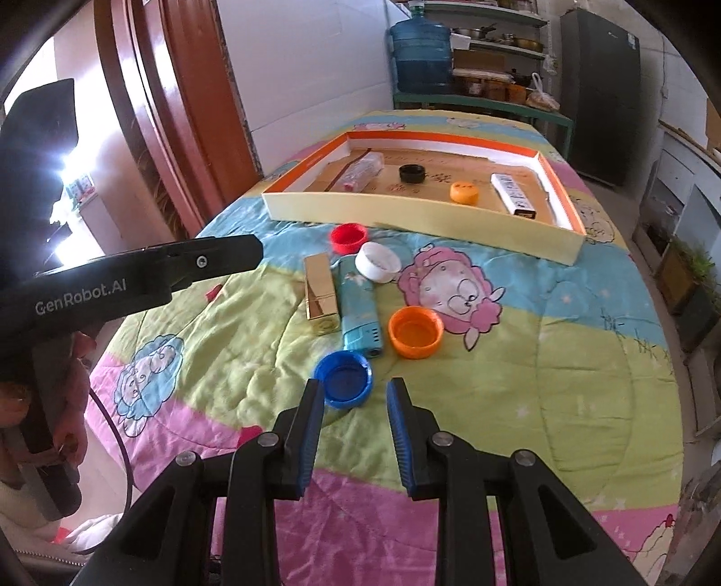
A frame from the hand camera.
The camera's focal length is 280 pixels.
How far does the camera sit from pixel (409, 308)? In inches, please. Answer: 6.4 in
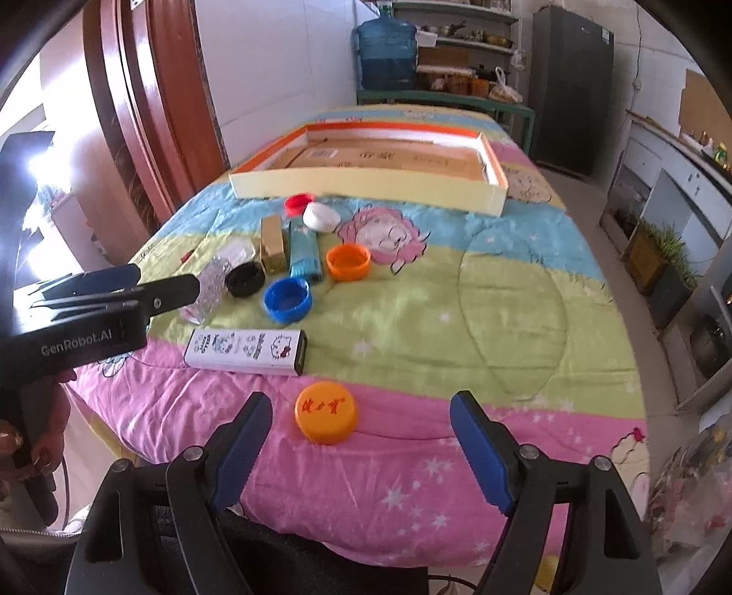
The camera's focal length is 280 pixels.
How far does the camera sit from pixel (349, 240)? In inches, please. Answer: 8.7 in
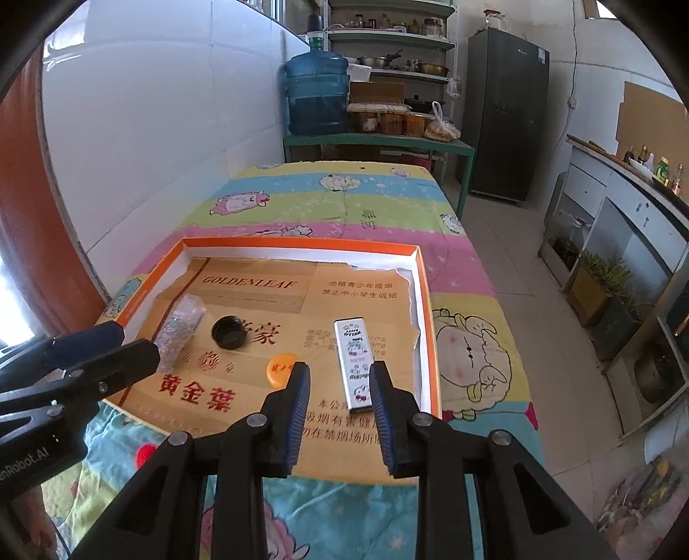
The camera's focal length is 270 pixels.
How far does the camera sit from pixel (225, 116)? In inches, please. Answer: 19.9 in
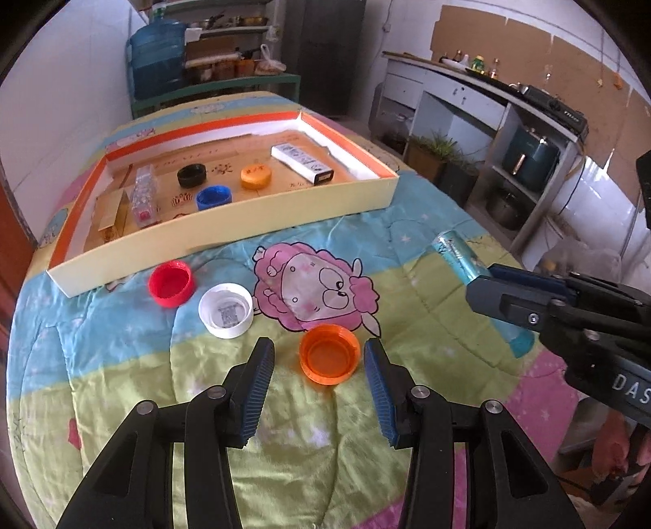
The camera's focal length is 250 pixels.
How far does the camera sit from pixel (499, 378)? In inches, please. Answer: 5.0 in
